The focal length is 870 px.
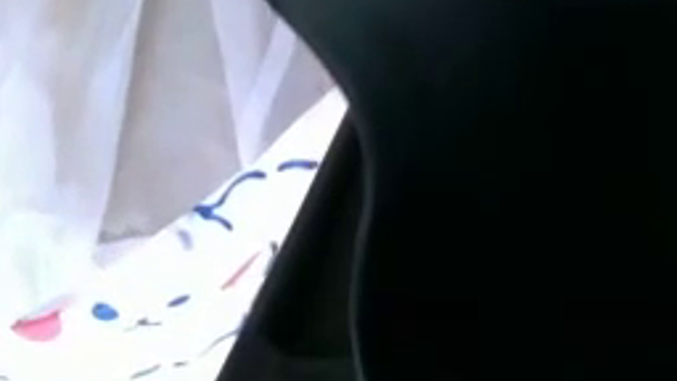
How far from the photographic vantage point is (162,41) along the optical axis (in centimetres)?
33.5

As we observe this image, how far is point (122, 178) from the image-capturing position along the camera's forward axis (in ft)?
1.138

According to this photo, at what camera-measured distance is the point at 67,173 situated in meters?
0.330

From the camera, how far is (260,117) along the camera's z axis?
0.301 meters

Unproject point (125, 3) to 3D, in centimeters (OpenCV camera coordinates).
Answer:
(-7.7, -7.0, 33.2)

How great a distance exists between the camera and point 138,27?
0.337 m

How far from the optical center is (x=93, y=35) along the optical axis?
0.331m

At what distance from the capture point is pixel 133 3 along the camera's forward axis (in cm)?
33.2

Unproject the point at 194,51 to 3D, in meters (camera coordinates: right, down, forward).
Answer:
(-0.052, -0.052, 0.329)

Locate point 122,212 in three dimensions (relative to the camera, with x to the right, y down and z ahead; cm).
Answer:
(-8.0, 0.8, 34.7)

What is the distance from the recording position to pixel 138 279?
7.82 inches

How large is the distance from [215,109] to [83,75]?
0.164 feet

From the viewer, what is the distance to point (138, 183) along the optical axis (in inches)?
13.57
